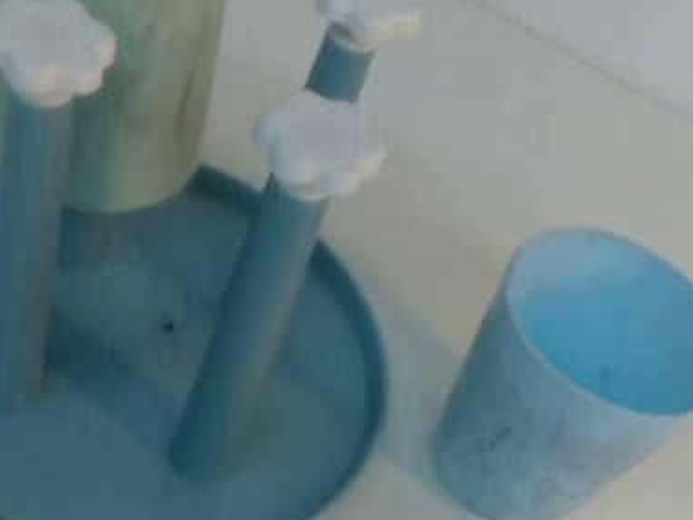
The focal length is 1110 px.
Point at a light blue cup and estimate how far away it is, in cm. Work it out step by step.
Location: (583, 399)
Opposite edges: (473, 339), (672, 432)
Size in the image = √((672 - 473)² + (432 - 339)²) = 220 px
Physical size ≈ 6.9 cm
Depth = focal length × physical size / size in the image = 1110 × 6.9 / 220 = 34.8 cm
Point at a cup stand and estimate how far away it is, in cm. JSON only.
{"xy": [116, 460], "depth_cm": 37.2}
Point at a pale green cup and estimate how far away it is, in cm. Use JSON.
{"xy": [131, 65], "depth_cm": 31.8}
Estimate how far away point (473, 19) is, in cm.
59.6
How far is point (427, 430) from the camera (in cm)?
42.1
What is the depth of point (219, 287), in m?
0.43
